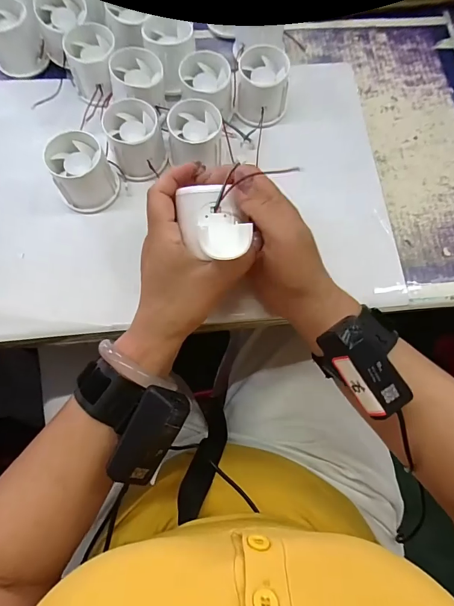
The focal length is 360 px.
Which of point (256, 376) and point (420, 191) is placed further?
point (256, 376)

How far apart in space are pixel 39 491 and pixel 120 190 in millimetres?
269

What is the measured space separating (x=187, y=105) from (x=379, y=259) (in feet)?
0.778

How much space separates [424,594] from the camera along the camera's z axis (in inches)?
7.43

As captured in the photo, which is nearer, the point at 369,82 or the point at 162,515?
the point at 162,515

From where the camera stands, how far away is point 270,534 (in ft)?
0.708

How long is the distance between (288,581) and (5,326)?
0.312 m

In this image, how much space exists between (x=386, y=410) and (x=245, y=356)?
270mm

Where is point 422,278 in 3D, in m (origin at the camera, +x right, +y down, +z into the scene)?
(0.188, -0.023, 0.349)

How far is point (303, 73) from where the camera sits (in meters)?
0.414

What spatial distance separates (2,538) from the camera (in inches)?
9.60

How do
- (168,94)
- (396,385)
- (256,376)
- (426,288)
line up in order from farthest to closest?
1. (256,376)
2. (168,94)
3. (426,288)
4. (396,385)

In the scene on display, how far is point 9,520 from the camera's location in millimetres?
248

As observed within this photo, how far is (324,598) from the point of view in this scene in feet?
0.598

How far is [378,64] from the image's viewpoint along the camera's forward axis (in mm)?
422

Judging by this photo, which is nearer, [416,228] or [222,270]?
[222,270]

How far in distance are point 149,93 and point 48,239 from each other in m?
0.175

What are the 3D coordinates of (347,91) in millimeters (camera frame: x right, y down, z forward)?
(134, -235, 406)

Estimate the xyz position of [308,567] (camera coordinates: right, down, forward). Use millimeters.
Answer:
(44, 142, 195)

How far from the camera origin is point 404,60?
42.4cm

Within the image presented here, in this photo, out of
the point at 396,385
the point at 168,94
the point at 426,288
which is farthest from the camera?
the point at 168,94

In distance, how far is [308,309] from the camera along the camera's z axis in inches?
11.25

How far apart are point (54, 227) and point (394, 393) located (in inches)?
13.30
